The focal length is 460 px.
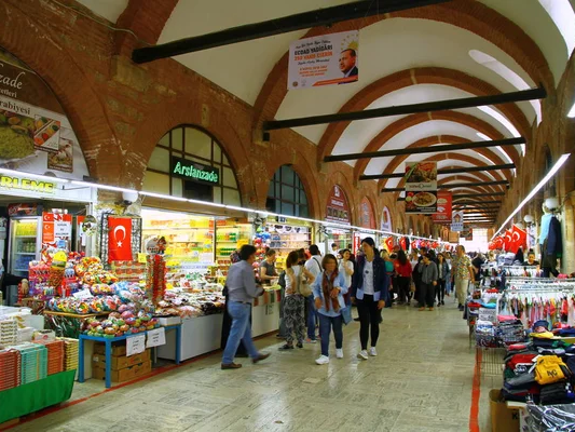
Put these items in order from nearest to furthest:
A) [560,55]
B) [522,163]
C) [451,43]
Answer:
[560,55] → [451,43] → [522,163]

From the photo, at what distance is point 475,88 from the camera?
43.6 ft

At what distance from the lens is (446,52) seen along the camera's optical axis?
12.4m

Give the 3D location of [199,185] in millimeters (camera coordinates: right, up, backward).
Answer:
(-1837, 639, -9544)

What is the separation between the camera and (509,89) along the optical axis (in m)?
12.4

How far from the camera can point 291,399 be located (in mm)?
4707

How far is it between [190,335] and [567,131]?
7.07 m

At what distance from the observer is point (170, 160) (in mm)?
8675

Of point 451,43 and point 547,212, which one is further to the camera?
point 451,43

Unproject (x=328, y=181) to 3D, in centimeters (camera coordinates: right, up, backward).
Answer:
(147, 122, -1656)

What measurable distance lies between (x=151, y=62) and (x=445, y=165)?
25126 mm

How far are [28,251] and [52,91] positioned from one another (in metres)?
2.91

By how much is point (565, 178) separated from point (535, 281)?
2.74 m

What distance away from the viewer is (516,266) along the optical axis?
10382 millimetres

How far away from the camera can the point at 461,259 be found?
35.3 ft

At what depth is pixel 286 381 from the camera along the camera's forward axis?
531 cm

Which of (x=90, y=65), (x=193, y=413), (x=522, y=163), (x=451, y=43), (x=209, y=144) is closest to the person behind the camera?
(x=193, y=413)

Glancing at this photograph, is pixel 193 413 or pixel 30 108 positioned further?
pixel 30 108

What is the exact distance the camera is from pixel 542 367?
3202mm

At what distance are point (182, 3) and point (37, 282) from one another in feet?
16.9

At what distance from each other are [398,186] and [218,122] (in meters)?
19.2

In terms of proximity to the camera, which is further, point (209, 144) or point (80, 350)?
point (209, 144)

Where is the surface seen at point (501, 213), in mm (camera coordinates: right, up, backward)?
(17243, 220, -37259)
